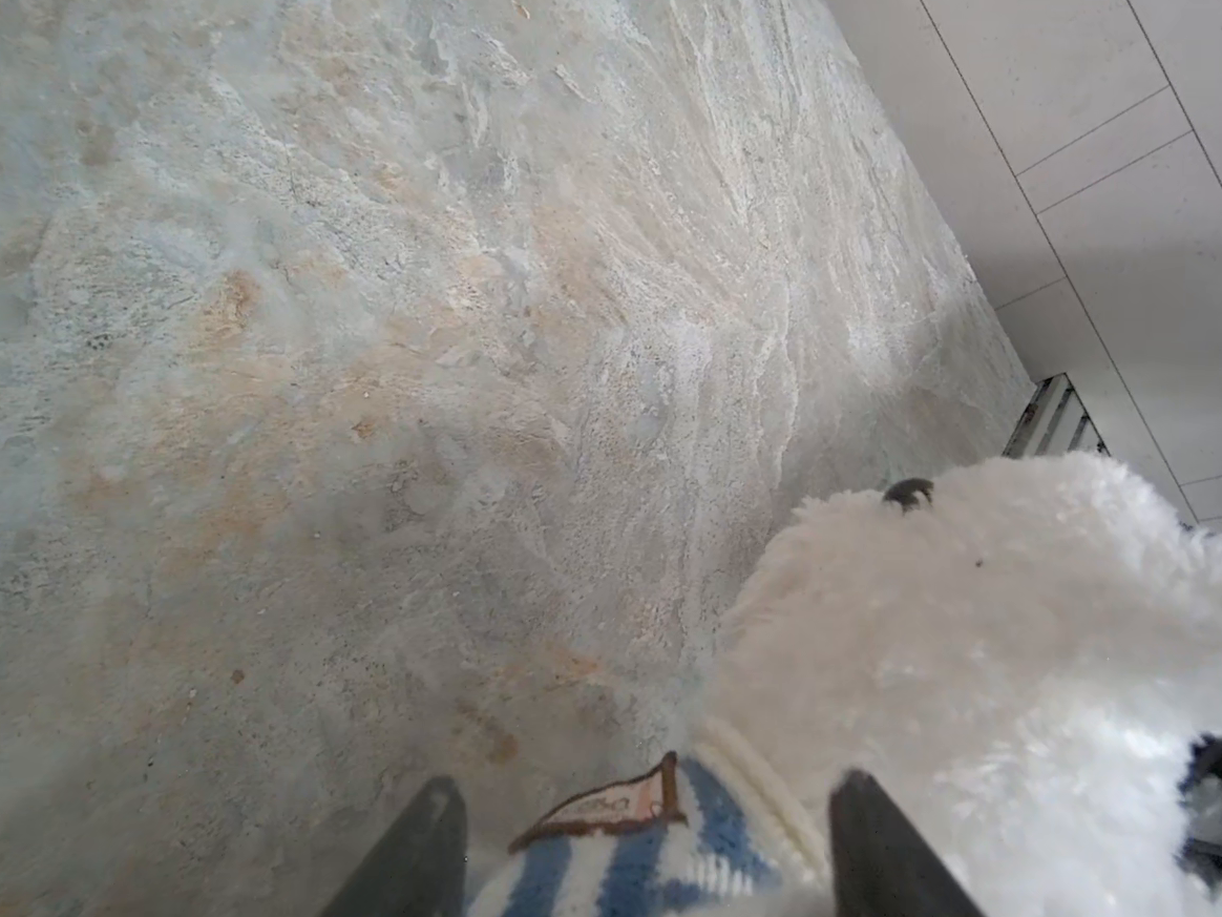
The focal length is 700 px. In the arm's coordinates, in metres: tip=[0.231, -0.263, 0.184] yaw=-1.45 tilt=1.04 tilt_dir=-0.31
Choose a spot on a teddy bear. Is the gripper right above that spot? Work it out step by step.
Teddy bear: at (1035, 665)
Spot straight below the gripper: (317, 785)
Error right in the picture ≈ 0.073 m
Error up in the picture ≈ 0.019 m
Picture right, in the arm's axes = (cos(yaw), sin(yaw)) = (cos(-1.45), sin(-1.45)) = (0.121, -0.993)
Picture up, in the arm's axes = (-sin(yaw), cos(yaw)) = (0.993, 0.121)
Move = error right * picture right + error up * picture up = 0.073 * (0.121, -0.993) + 0.019 * (0.993, 0.121) = (0.028, -0.070) m
New position = tip + move = (0.231, -0.263) + (0.028, -0.070) = (0.259, -0.333) m
Length of the move = sqrt(0.028^2 + (-0.070)^2) = 0.075 m
Lined up (within 0.02 m)? 0.075 >= 0.02, so no
